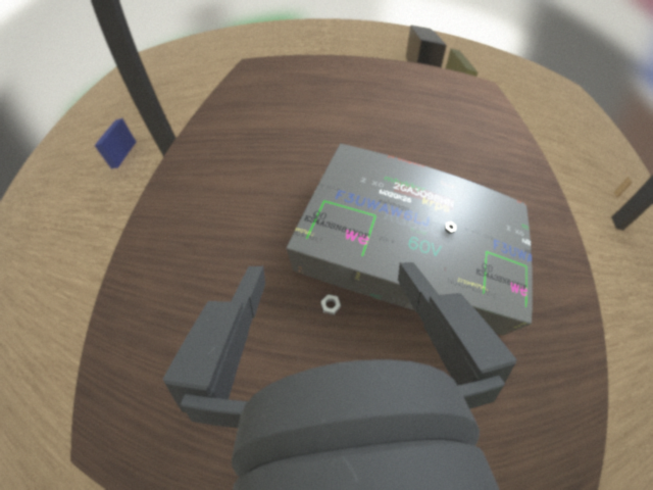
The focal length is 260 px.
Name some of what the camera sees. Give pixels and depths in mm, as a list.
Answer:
- box (408,224): 238 mm
- nut (331,299): 252 mm

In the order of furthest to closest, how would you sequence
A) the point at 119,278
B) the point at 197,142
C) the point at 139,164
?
the point at 139,164, the point at 197,142, the point at 119,278

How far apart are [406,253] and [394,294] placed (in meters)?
0.039

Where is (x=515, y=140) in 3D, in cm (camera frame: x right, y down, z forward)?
(36.9, -20.4, 39.3)

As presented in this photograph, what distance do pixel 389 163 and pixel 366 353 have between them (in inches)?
7.84

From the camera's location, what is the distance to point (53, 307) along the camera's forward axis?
0.911 m

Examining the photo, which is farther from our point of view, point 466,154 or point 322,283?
point 466,154

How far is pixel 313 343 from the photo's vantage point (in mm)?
235

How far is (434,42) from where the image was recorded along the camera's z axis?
5.020ft

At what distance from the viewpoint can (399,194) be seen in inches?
10.04

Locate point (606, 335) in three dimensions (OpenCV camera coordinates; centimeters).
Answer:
(152.8, 49.3, 78.6)

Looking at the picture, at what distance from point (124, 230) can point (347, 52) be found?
271.8cm

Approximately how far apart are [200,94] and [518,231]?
7.903 ft

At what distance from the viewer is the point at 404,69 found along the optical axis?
0.516m

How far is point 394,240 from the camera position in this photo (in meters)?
0.229

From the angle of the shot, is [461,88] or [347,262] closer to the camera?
[347,262]

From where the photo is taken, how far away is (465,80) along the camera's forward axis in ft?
1.683

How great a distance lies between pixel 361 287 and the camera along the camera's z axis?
24.3cm
